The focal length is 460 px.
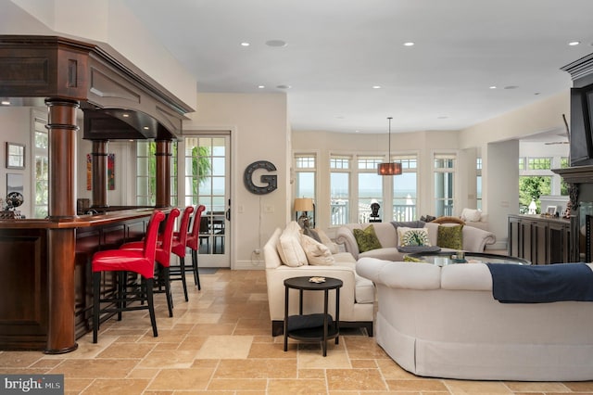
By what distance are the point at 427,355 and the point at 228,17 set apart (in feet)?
10.8

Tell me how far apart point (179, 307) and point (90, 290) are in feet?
3.77

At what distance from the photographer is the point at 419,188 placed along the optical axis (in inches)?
454

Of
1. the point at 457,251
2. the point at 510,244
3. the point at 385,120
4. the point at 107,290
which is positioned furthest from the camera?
the point at 385,120

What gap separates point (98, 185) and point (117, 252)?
2540mm

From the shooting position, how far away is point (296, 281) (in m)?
3.78

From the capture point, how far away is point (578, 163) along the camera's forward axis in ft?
17.7

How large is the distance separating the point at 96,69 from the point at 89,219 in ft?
4.25

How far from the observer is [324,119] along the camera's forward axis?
32.1 ft

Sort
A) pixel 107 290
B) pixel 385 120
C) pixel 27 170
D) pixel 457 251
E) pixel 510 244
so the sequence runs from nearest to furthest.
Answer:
pixel 107 290 → pixel 457 251 → pixel 27 170 → pixel 510 244 → pixel 385 120

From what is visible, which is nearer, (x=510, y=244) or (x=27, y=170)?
(x=27, y=170)

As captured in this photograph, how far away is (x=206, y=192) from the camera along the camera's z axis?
7559mm

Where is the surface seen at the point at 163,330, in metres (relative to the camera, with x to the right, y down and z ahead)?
(-1.23, 1.23, 4.25)

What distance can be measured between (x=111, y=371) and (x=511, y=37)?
4734 mm

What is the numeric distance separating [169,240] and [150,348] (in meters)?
1.20

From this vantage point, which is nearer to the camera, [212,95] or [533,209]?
[212,95]

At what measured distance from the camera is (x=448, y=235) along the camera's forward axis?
23.8 feet

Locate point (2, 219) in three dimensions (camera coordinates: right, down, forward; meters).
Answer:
(-2.49, 0.18, 3.90)

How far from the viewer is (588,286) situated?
2932 millimetres

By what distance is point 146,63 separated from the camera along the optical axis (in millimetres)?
4645

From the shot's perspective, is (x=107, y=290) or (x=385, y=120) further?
(x=385, y=120)

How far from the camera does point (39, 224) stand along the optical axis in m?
3.57

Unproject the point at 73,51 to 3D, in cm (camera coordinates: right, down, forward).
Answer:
(-177, -116, 367)
